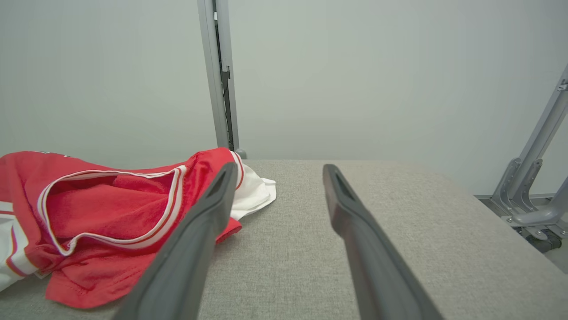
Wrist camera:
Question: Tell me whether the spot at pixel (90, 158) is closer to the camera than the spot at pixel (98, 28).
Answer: No

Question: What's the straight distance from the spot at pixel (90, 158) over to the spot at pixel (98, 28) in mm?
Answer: 421

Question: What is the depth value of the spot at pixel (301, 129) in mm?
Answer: 702

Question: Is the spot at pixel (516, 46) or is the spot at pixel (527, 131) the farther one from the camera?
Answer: spot at pixel (527, 131)

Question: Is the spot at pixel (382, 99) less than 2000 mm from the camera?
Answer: Yes

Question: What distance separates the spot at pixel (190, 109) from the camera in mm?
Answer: 665

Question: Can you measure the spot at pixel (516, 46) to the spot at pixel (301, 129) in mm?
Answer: 658

